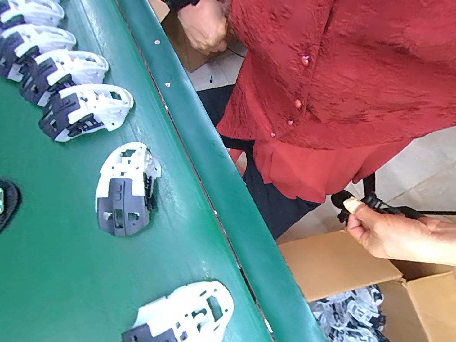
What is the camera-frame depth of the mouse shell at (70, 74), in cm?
28.6
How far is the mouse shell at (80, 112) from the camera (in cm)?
27.4
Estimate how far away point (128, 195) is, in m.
0.23
